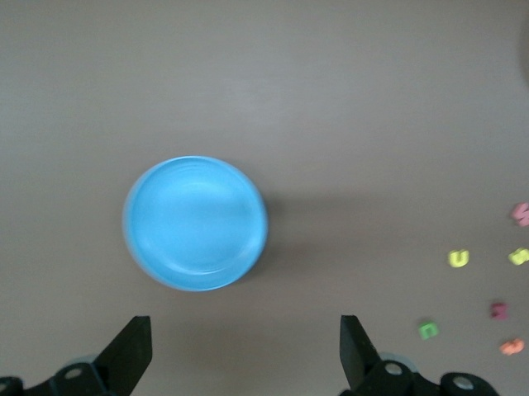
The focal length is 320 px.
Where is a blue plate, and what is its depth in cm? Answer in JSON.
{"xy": [195, 224], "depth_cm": 47.0}
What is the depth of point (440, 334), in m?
0.510
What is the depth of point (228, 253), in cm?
47.6
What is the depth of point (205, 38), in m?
0.429
